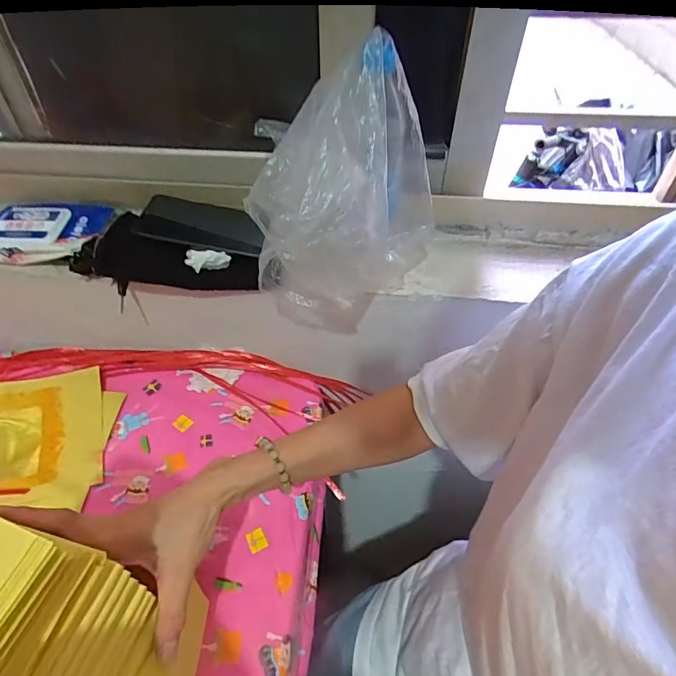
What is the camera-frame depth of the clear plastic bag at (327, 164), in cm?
41.5
